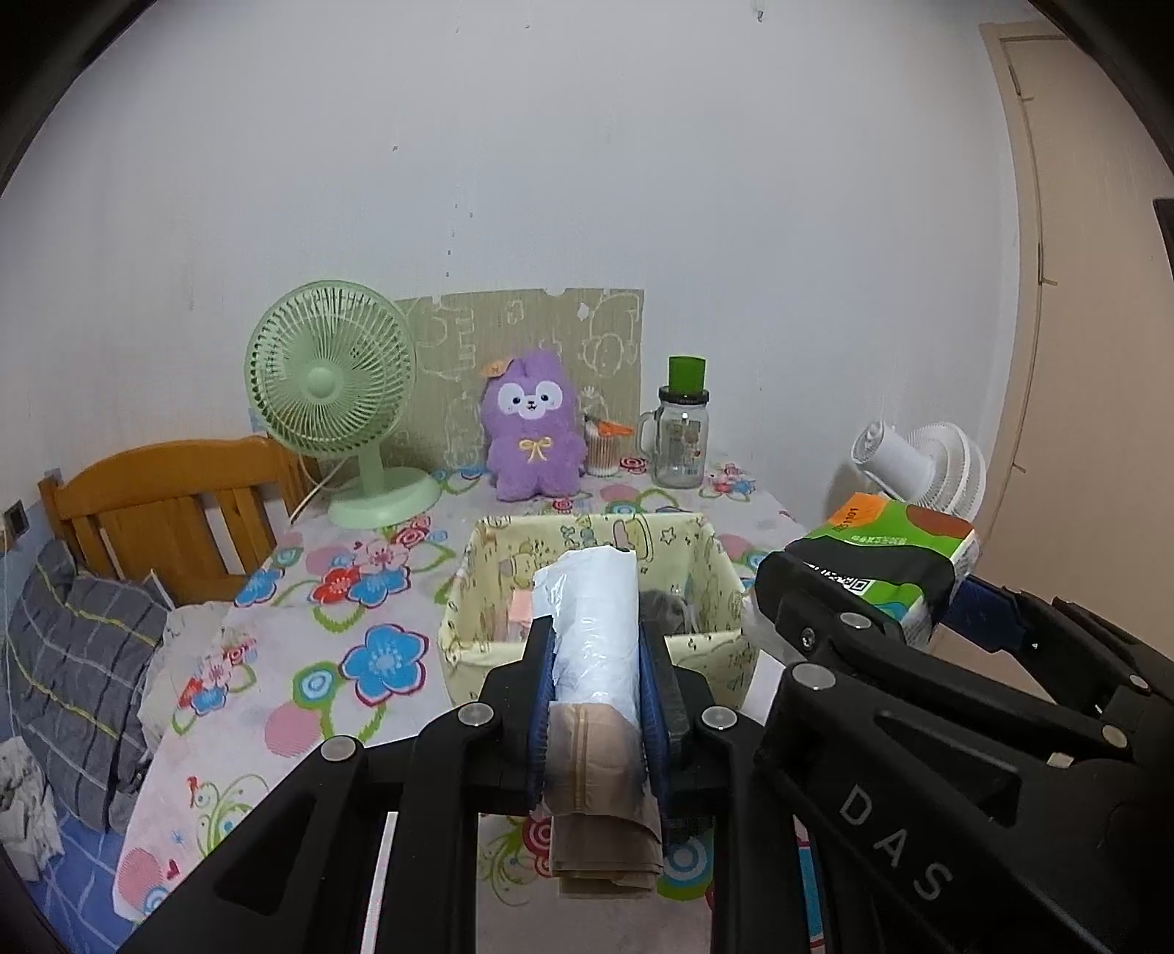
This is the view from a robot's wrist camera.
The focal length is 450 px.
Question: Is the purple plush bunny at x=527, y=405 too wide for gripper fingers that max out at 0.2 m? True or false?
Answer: False

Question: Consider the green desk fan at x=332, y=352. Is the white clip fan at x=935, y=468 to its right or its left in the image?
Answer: right

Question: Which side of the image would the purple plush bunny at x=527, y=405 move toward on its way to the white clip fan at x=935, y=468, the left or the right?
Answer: right

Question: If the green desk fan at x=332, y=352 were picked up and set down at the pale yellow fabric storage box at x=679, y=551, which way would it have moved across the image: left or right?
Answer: right

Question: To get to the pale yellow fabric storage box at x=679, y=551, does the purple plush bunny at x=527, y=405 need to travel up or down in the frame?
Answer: down

